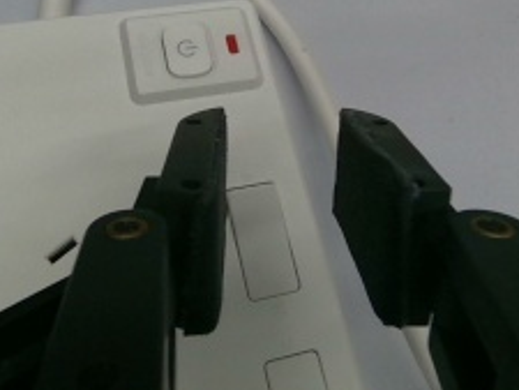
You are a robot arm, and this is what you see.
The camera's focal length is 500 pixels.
<question>If this picture were projected onto a screen, which side would the white power strip be on for the audience in front: right or left?</question>
<answer>left</answer>
<question>To move the white power strip farther from the middle of the picture, which way would it have to go, right or left?</question>
<answer>left</answer>
